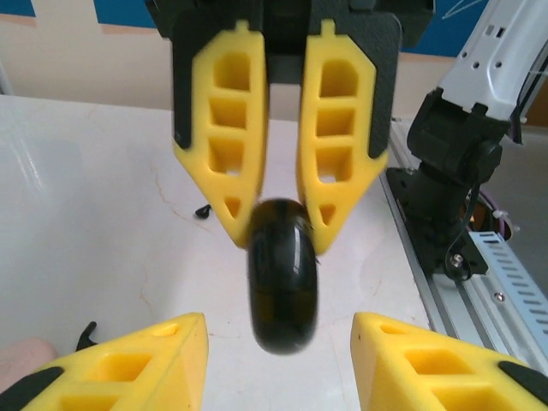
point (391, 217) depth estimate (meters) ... 0.424
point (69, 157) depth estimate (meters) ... 0.477
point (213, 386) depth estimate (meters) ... 0.249
